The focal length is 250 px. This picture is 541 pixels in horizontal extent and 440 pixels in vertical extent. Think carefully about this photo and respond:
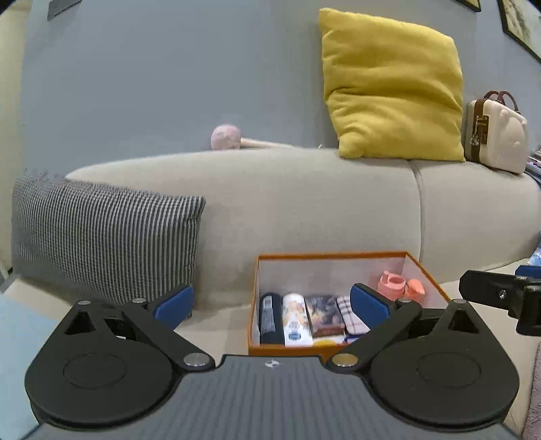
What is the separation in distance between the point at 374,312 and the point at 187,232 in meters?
0.340

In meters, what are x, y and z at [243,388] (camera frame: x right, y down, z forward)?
(-0.007, 0.038, 0.051)

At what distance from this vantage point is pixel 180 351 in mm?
64

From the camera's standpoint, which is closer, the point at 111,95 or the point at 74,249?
the point at 74,249

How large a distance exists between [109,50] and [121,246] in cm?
60.1

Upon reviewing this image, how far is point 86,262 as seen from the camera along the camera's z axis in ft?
1.252

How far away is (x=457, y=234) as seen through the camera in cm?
50.7

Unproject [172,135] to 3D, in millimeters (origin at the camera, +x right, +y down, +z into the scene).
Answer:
(-265, -243, 609)

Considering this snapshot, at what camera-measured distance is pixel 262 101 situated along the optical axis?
0.591 metres

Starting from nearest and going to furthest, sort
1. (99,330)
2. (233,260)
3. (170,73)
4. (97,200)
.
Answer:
1. (99,330)
2. (97,200)
3. (233,260)
4. (170,73)

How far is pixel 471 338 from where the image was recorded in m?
0.056

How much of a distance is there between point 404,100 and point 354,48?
166 millimetres

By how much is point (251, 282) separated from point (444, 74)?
0.684 meters

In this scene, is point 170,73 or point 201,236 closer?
point 201,236

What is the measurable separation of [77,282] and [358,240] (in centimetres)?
58.3

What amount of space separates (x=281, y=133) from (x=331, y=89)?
0.175 metres

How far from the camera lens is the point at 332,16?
0.429 m

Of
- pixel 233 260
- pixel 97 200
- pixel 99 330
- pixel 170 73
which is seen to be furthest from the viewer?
pixel 170 73

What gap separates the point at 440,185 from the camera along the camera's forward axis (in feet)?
1.660

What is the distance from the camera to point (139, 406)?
39mm

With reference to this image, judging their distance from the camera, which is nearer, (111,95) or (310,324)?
(310,324)

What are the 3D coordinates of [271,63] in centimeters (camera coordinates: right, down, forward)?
(-0.1, -41.8, 55.1)

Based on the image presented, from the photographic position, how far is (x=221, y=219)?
1.577ft
